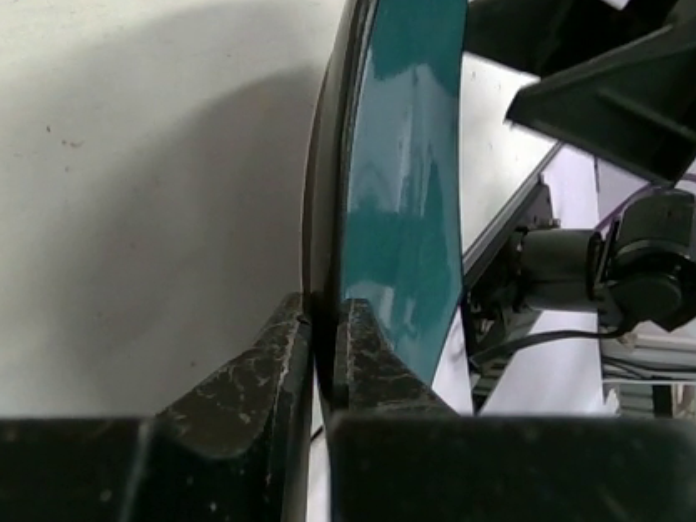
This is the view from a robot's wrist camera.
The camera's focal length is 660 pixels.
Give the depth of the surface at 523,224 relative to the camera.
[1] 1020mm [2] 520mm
[2] 520mm
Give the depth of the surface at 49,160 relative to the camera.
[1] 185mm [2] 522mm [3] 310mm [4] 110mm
[1] 185mm
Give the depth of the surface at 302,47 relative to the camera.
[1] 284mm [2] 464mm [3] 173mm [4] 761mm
[1] 284mm
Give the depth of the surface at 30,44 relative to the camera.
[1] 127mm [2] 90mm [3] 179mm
[3] 179mm
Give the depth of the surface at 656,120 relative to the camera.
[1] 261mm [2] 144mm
[1] 261mm
